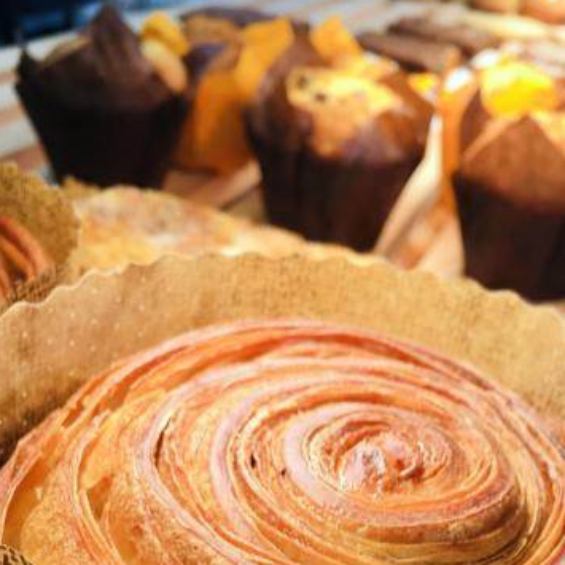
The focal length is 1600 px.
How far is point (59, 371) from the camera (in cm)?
43.1
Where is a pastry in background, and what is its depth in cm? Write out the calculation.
Location: (167, 231)
Endpoints: (78, 222), (346, 253)
Span in the image = √((346 - 78)² + (253 - 222)²) = 270 px
Physical span ≈ 9.9 cm
Distance = focal length × physical span / span in the image = 1600 × 9.9 / 270 = 58.7 cm
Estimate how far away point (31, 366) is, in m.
0.422
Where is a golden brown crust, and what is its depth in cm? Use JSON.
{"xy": [327, 492], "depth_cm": 38.7}
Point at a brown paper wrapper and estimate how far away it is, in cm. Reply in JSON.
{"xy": [533, 214], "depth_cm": 60.4}
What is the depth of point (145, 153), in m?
0.631
